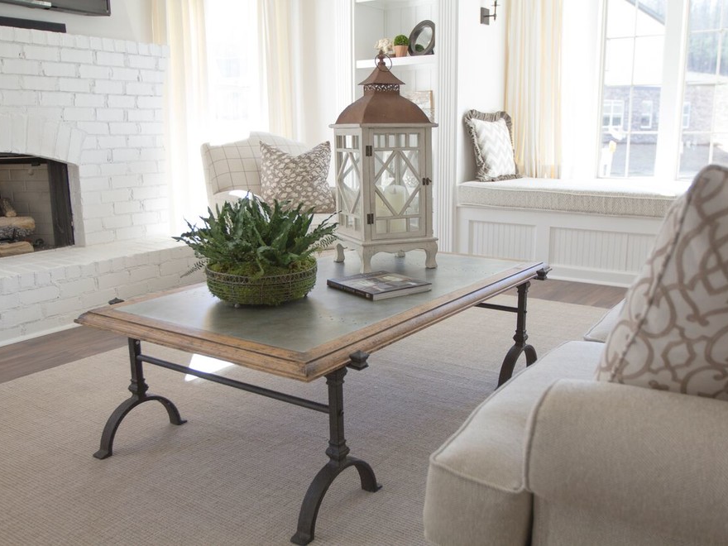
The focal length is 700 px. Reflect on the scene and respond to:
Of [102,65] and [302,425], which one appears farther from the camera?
[102,65]

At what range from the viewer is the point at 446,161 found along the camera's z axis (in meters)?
4.63

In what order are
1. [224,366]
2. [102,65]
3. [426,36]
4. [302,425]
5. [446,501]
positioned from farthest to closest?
[426,36], [102,65], [224,366], [302,425], [446,501]

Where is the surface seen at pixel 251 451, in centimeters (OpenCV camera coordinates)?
(-34, 54, 213)

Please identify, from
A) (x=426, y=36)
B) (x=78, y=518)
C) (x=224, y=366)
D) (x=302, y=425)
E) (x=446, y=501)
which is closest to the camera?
(x=446, y=501)

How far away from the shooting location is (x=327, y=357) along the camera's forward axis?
5.17 ft

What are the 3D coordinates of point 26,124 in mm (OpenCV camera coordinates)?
(-1710, -753, 3570)

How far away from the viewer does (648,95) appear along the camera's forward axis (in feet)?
15.2

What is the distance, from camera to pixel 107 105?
391 cm

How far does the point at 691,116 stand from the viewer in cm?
451

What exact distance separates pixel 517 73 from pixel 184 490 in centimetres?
389

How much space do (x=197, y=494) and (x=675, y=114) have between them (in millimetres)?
3960

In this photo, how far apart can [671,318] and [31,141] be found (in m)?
3.45

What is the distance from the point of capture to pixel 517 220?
446 cm

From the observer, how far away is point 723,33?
4306 mm

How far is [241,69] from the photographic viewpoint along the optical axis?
4.96 m

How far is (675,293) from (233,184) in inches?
135

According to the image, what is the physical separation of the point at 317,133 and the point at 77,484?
376 centimetres

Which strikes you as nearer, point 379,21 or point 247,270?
point 247,270

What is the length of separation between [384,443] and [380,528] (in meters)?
0.46

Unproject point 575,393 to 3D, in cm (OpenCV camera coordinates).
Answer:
(31, 18, 103)

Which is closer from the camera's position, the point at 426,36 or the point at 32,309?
the point at 32,309

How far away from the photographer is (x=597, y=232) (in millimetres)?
4201
